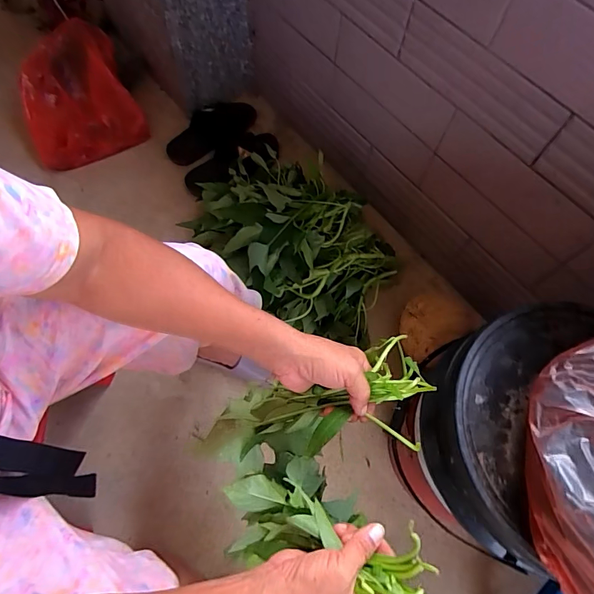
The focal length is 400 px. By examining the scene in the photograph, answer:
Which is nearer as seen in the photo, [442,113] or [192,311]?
[192,311]

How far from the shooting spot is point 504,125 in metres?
0.62

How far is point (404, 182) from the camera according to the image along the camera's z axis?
0.89 m

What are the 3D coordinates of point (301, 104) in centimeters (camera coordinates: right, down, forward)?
(1.2, -50.5, 105.6)

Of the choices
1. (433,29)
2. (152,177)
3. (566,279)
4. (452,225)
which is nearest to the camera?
(433,29)

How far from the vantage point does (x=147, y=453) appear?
781mm

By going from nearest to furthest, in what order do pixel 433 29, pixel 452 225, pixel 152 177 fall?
pixel 433 29, pixel 452 225, pixel 152 177

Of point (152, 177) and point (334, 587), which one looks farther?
point (152, 177)

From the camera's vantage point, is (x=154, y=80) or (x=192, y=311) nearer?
(x=192, y=311)

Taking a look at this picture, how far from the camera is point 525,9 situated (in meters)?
0.52

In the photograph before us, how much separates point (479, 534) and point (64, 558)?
1.496 feet

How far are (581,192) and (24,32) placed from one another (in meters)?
1.51

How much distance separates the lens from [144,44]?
41.06 inches

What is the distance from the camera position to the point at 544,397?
1.288 ft

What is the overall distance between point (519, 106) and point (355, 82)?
37.5cm

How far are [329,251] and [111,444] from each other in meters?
0.57

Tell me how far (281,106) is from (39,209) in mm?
978

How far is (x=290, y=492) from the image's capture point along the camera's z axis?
421mm

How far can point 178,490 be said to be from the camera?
75.9cm

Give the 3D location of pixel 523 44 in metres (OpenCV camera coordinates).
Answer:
(0.301, -0.336, 0.537)

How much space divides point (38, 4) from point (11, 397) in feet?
4.29

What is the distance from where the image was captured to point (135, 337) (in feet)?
1.41
